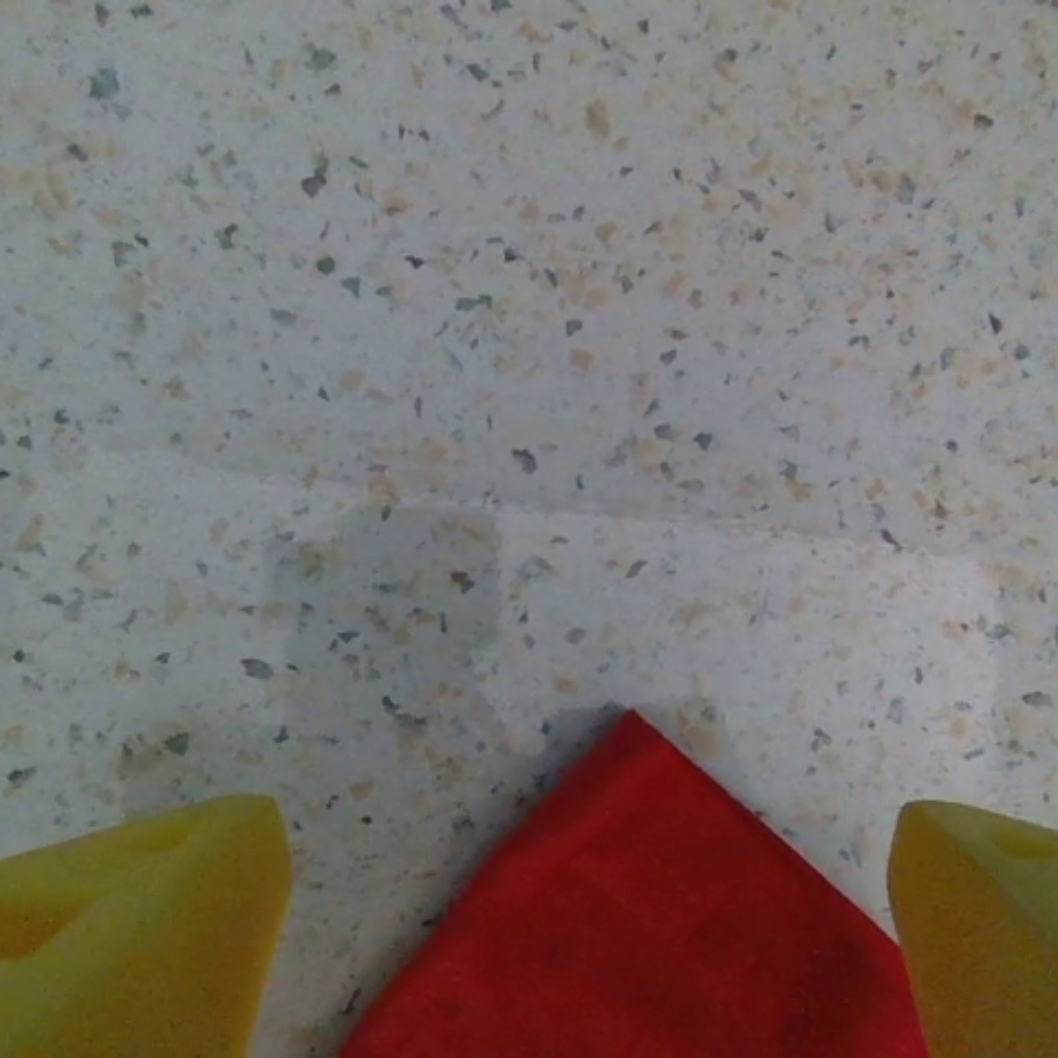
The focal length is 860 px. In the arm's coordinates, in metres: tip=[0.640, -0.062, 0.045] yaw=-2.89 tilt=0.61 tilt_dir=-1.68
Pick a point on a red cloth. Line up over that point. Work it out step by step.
Red cloth: pixel (642, 924)
Going straight down, the gripper lands at: (547, 798)
Gap right in the image ≈ 0.013 m
Gap up in the image ≈ -0.017 m
Image right, in the arm's axes = (cos(yaw), sin(yaw)) = (cos(-2.89), sin(-2.89)) = (-0.969, -0.249)
Image up, in the arm's axes = (-sin(yaw), cos(yaw)) = (0.249, -0.969)
Move = gap right × image right + gap up × image up = 0.013 × (-0.969, -0.249) + (-0.017) × (0.249, -0.969) = (-0.017, 0.013) m
New position = tip + move = (0.640, -0.062) + (-0.017, 0.013) = (0.623, -0.049) m
Length of the move = √((-0.017)² + 0.013²) = 0.021 m
Lined up before the move (within 0.02 m)? 0.021 ≥ 0.02, so no
